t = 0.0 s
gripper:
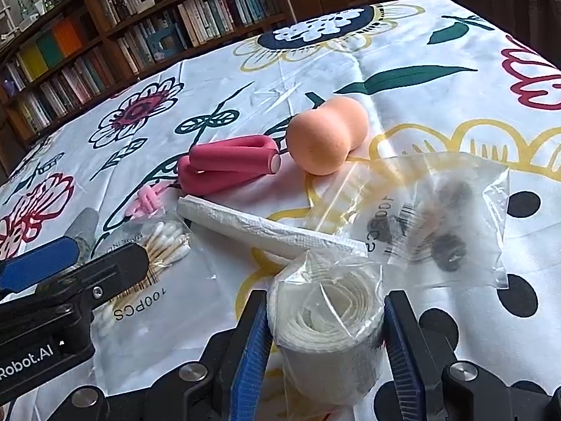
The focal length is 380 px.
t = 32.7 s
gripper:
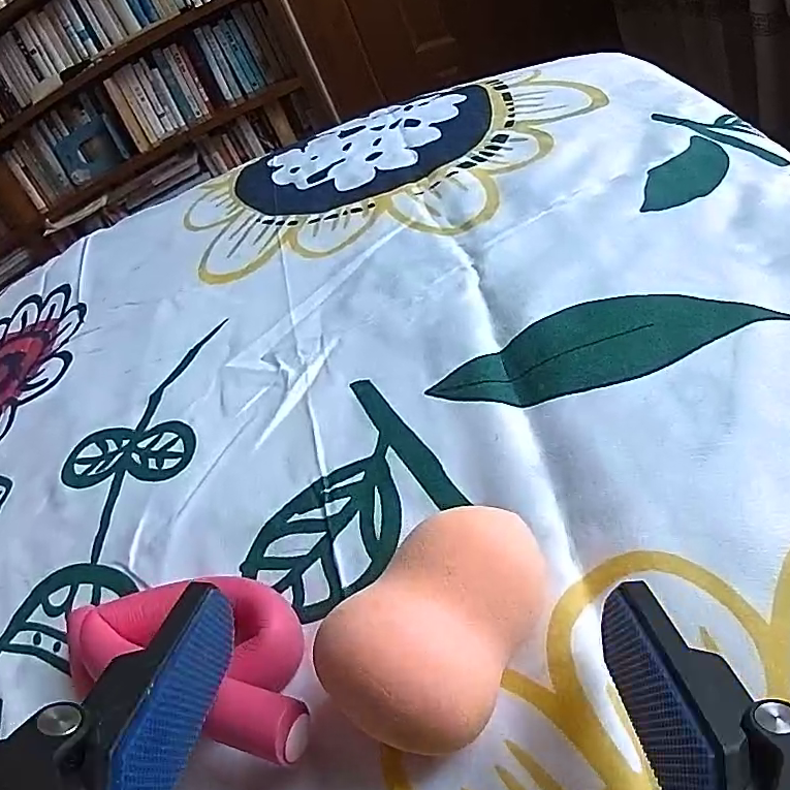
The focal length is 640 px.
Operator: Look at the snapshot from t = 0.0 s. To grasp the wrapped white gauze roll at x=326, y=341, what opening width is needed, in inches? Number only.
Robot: 1.2
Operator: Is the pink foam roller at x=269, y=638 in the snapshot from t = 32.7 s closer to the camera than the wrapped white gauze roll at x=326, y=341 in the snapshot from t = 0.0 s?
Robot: No.
